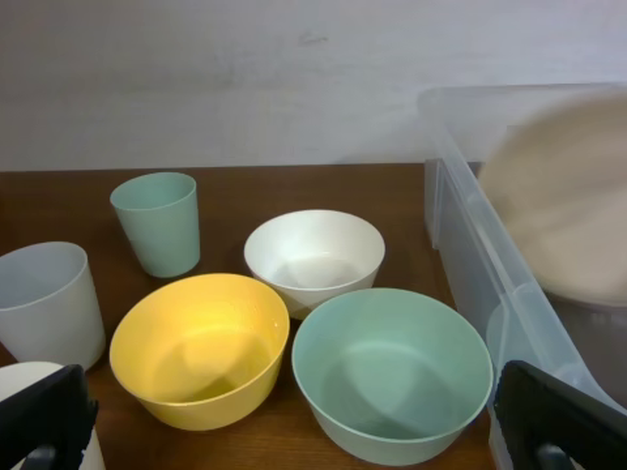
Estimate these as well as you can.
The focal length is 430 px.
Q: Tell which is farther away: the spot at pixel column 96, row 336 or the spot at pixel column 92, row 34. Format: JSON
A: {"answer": "spot at pixel column 92, row 34"}
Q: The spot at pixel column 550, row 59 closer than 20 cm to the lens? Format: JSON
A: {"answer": false}
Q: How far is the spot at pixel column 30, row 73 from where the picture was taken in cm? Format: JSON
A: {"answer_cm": 57.7}
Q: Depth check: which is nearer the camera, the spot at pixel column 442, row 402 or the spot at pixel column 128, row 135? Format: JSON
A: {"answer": "spot at pixel column 442, row 402"}
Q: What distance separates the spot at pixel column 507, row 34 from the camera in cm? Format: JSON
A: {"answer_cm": 52.5}
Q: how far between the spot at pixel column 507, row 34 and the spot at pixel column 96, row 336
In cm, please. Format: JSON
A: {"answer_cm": 55.7}
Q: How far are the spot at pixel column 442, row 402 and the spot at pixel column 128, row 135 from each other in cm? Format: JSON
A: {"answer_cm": 55.9}
